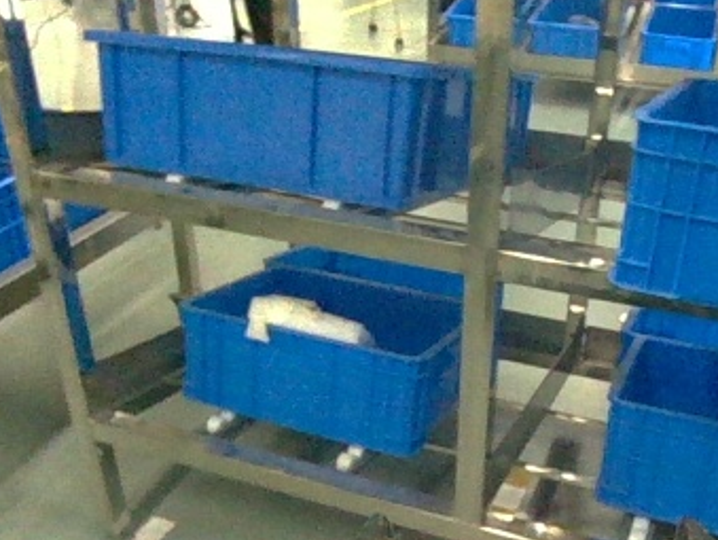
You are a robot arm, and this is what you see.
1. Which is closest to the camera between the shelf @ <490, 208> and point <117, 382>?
It's the shelf @ <490, 208>.
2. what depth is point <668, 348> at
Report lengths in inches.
Somewhere near 54.0 inches.
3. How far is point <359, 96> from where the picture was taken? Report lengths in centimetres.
Maybe 104.9 centimetres.
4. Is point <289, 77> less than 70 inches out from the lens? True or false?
True.
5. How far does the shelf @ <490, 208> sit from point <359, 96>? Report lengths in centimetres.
I get 22.5 centimetres.
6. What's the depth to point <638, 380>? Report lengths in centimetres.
133.2 centimetres from the camera.
